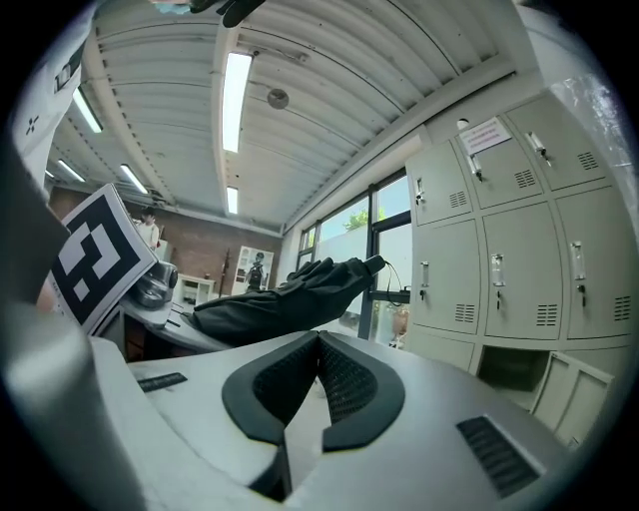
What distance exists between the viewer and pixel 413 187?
0.67 meters

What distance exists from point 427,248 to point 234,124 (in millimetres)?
2048

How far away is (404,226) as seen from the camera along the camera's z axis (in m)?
1.43

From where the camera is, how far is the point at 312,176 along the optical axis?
210.0 centimetres

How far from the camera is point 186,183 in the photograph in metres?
2.01

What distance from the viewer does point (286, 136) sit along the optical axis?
149.3 centimetres

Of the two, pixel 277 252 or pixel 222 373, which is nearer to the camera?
pixel 222 373

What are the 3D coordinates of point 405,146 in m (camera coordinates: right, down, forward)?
(0.863, -1.077, 1.193)

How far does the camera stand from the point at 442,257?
517 mm

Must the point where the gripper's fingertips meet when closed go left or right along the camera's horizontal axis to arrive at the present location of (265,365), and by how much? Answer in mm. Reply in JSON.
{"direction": "left", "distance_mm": 20}

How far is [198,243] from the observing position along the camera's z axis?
10.271ft

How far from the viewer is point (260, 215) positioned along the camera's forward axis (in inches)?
114.58

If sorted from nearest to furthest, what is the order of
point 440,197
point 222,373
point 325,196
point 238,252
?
1. point 222,373
2. point 440,197
3. point 325,196
4. point 238,252

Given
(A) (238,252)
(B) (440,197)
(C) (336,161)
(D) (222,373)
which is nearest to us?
(D) (222,373)

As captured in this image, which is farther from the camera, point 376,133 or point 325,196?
point 325,196

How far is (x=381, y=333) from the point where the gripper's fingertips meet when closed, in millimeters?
1540

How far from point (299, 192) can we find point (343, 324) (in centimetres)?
209.0

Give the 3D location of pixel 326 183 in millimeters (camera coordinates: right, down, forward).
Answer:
(123, -1112, 2228)

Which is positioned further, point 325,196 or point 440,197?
point 325,196

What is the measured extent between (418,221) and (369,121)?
1525 millimetres

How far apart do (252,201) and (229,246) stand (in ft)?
5.23

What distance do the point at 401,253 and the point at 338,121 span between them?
5.245 ft

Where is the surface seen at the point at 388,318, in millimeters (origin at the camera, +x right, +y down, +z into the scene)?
(658, 611, 1288)

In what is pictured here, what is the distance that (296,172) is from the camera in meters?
2.01

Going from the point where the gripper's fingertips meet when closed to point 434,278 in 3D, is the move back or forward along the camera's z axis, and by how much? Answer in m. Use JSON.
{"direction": "forward", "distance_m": 0.432}

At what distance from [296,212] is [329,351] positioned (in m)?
3.01

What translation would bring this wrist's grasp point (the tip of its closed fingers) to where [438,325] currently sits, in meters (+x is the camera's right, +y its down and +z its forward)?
(0.490, 0.237, 0.376)
